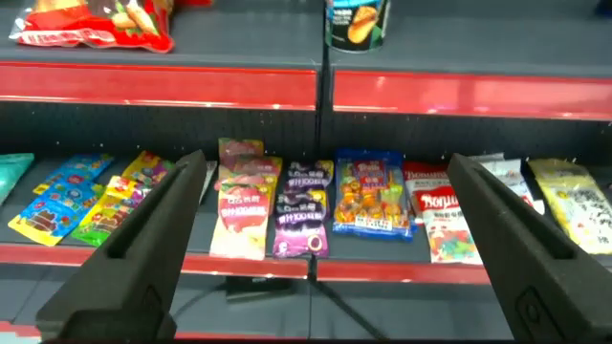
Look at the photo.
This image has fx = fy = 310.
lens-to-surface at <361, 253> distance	62cm
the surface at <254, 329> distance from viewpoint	87cm
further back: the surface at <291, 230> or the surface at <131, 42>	the surface at <291, 230>
